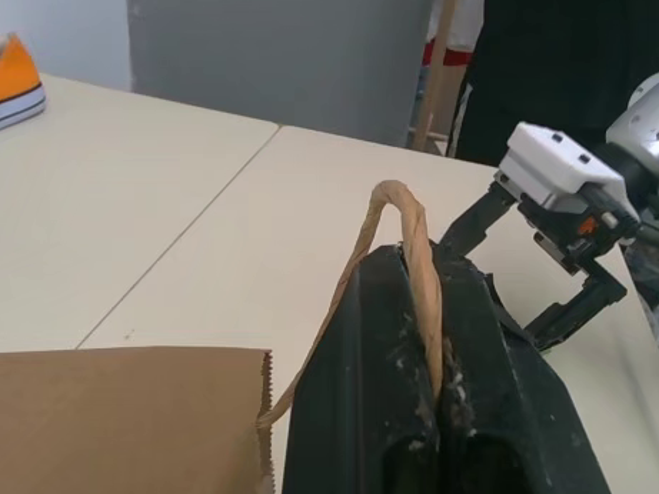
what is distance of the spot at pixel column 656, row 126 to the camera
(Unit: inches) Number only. 11.6
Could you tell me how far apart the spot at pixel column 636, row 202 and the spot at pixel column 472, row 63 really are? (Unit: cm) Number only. 67.5
